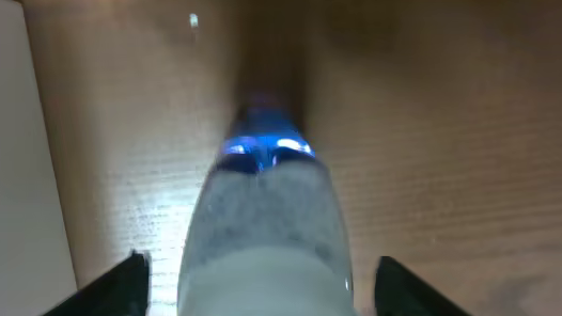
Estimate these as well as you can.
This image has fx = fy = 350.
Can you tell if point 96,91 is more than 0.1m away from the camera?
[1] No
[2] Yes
2
